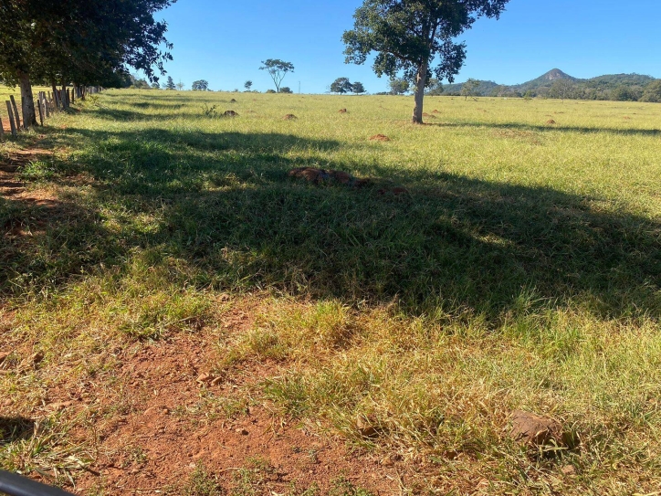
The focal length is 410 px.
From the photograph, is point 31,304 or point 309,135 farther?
point 309,135

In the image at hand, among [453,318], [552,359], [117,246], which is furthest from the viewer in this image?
[117,246]

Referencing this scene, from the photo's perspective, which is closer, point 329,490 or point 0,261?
point 329,490

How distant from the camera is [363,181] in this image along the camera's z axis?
22.7 feet

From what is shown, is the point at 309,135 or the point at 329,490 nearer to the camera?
the point at 329,490

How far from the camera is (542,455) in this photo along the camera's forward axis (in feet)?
7.36

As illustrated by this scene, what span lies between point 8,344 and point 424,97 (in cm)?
6099

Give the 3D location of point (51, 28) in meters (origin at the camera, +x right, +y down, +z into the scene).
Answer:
(-4.74, -3.72, 6.94)

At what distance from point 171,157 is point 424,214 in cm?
536

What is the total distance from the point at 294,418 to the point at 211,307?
161 centimetres

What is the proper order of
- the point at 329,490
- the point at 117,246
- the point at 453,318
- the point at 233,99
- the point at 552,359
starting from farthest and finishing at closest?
the point at 233,99, the point at 117,246, the point at 453,318, the point at 552,359, the point at 329,490

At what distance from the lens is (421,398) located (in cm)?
259

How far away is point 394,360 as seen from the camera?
312cm

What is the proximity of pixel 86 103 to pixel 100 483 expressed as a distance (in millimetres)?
29309

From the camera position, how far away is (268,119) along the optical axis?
62.4 feet

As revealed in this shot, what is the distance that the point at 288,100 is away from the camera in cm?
4484

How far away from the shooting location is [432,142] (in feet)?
41.7

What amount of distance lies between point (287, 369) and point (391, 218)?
3.01 metres

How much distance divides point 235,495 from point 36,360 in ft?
6.69

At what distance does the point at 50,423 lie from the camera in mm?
2475

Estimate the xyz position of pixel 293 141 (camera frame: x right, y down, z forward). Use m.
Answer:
(-1.06, -3.06, 11.71)

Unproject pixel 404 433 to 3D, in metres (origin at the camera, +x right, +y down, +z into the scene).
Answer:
(0.44, 1.10, 2.44)

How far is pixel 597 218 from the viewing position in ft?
19.0
